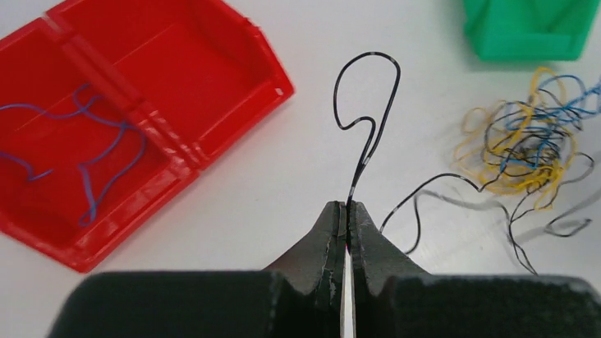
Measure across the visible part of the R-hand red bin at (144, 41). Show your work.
Actual span ≈ 18.2 cm
Opposite edges: (35, 20), (181, 189)
Span in pixels = √((181 - 35)² + (189 - 20)²) = 223 px
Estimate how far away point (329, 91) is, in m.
0.39
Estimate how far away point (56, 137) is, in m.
0.34
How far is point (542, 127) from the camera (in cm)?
39.3
